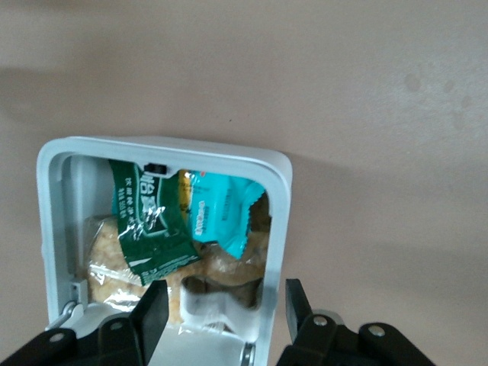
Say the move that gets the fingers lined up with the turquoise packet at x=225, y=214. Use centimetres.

Needs 0.1 centimeters left and 4.2 centimeters up to point at the turquoise packet at x=225, y=214.

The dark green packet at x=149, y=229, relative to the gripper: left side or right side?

Left for the dark green packet at x=149, y=229.

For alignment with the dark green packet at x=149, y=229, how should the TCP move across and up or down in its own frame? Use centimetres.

Aligning the claw with the dark green packet at x=149, y=229 in the tool frame takes 5.0 centimeters left and 2.9 centimeters up.

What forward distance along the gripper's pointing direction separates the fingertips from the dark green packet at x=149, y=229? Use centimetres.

Estimated 2.4 centimeters.

